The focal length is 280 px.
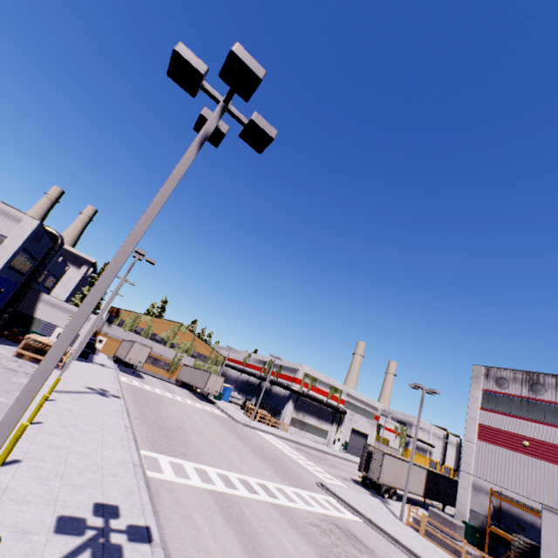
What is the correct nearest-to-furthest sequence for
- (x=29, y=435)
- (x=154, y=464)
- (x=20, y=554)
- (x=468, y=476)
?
(x=20, y=554) → (x=29, y=435) → (x=154, y=464) → (x=468, y=476)

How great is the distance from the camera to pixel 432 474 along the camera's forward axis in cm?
3120

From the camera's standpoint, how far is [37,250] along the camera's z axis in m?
27.2

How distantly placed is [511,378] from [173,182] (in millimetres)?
33853

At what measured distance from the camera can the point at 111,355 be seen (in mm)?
49125

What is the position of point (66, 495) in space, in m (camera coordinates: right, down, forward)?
(-6.19, 6.32, 8.14)

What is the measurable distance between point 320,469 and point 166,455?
64.4ft

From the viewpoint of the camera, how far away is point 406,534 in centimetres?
1802

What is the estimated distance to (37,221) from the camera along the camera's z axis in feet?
76.5

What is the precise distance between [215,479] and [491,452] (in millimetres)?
24915

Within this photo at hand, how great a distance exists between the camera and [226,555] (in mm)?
8938

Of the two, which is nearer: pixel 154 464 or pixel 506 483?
pixel 154 464

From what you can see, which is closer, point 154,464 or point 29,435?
point 29,435

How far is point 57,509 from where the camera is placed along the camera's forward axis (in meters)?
7.45

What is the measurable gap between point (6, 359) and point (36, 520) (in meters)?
18.9

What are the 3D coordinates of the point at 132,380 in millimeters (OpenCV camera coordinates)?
(-17920, 12390, 34031)

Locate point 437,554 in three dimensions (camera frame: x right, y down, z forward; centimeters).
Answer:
(944, 1646, 1664)

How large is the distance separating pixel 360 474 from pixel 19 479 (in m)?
38.5

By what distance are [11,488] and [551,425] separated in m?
33.8

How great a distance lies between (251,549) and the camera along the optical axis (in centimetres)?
984

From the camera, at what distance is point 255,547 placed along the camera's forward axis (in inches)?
395

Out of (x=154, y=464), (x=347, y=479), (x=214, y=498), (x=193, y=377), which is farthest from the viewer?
(x=193, y=377)

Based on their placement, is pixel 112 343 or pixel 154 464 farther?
pixel 112 343
